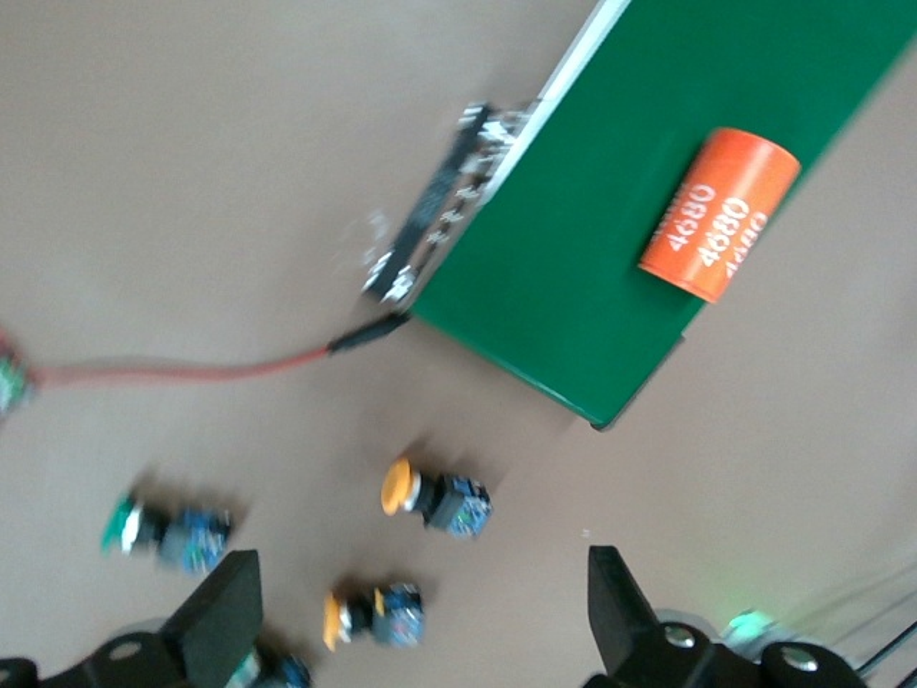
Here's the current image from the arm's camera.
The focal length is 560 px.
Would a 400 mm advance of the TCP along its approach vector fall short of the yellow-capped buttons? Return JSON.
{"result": false}
